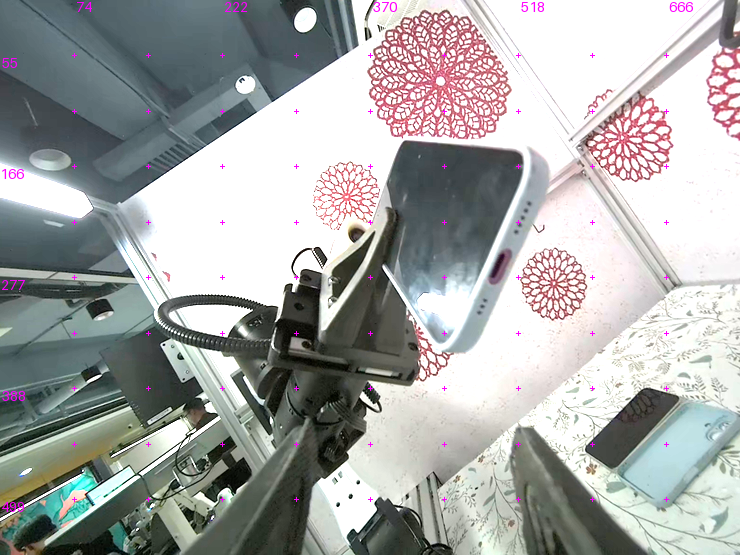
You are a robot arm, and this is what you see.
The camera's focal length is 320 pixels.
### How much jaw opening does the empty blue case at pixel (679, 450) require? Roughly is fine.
77 millimetres

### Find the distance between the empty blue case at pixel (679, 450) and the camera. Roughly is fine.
403 millimetres

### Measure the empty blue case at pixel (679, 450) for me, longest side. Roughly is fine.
151 millimetres

